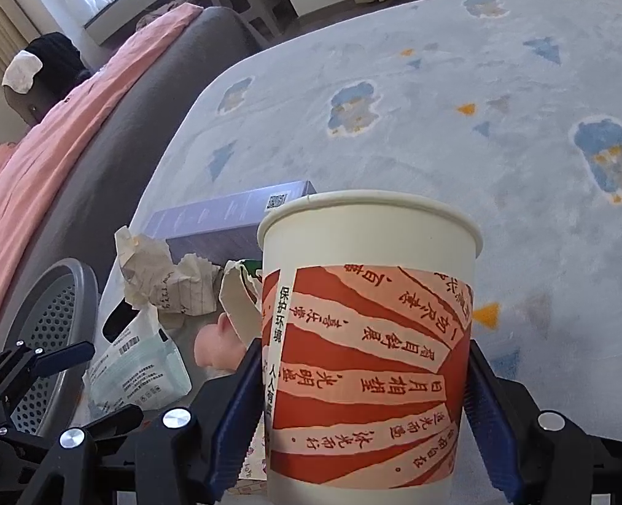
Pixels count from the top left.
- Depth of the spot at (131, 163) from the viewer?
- Close to 65.9cm.
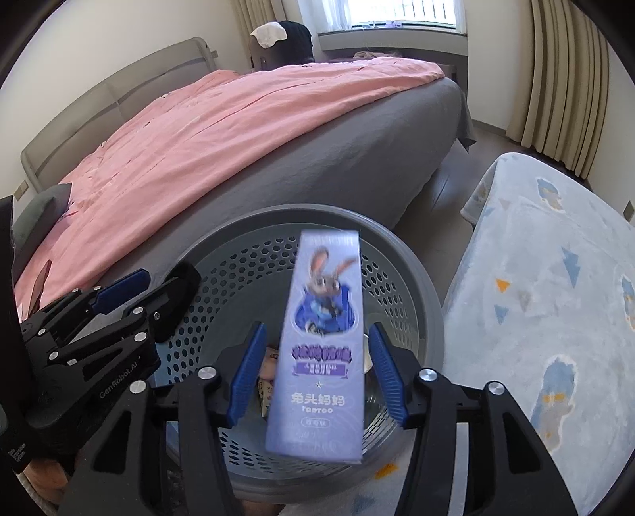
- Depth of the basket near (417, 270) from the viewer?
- Close to 17.3cm.
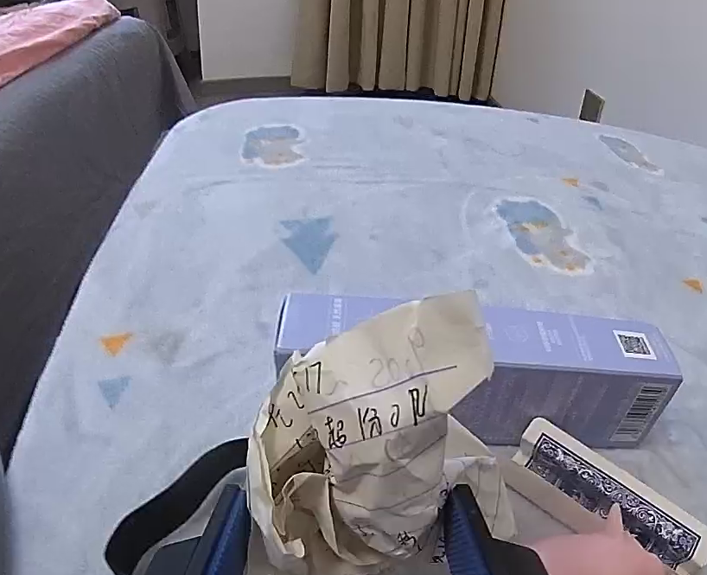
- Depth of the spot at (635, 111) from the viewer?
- Close to 100.2cm.
